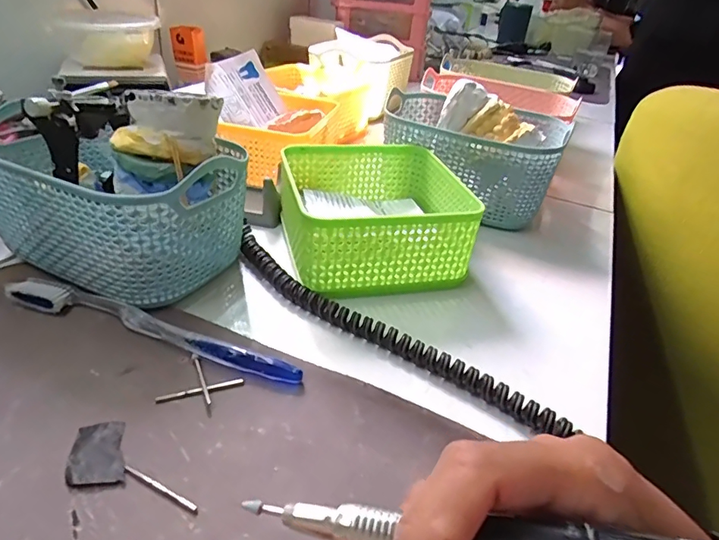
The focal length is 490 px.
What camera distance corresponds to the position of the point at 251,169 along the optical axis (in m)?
0.45

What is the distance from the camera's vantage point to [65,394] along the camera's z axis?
251 mm

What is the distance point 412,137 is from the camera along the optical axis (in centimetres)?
43.2

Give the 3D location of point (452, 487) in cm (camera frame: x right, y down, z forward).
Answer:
(2.4, 5.6, 12.7)

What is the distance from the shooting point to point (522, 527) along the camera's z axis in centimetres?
13.2

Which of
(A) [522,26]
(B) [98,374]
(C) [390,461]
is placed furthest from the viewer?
(A) [522,26]

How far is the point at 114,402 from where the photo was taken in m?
0.25

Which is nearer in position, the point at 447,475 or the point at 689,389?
the point at 447,475

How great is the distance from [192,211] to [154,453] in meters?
0.14

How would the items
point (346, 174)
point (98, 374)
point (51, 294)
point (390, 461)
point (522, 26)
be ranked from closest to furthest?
point (390, 461), point (98, 374), point (51, 294), point (346, 174), point (522, 26)

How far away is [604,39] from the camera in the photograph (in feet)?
3.98

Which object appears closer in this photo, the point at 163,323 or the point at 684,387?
the point at 163,323

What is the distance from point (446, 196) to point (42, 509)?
321 mm

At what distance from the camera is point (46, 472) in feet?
0.70

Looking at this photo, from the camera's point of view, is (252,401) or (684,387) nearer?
(252,401)

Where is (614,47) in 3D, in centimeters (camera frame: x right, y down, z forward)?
(77.5, -67.6, 149.1)

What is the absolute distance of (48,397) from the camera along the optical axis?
0.25m

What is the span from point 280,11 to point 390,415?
86.4cm

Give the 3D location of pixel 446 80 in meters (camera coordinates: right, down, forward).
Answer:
(0.108, -0.235, 0.609)

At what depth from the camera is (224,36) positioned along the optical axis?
856mm

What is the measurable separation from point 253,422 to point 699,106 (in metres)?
0.52

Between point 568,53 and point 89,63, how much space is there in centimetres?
122.9

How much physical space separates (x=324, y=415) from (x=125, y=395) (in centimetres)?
10.3
